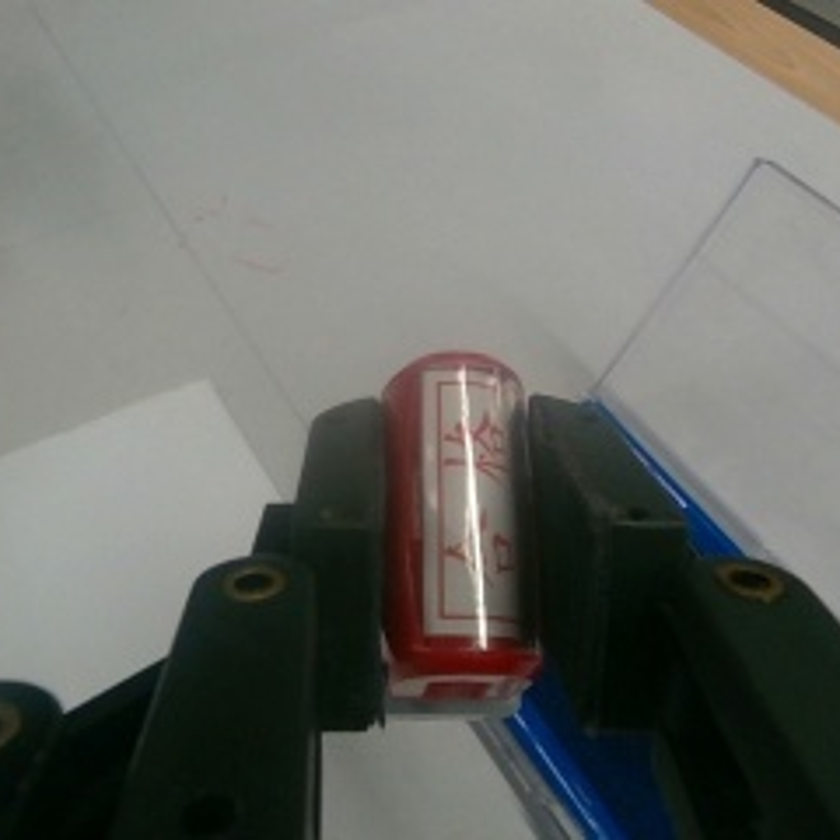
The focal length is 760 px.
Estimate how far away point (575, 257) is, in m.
0.299
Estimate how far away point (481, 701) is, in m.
0.091
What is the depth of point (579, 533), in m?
0.078
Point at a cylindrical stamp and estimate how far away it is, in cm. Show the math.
Location: (456, 558)
Edge pixels: (446, 354), (465, 707)
Span in the image = √((465 − 446)² + (707 − 354)²) = 354 px
Physical span ≈ 4.5 cm
Depth = focal length × physical span ÷ span in the image = 760 × 4.5 ÷ 354 = 9.7 cm
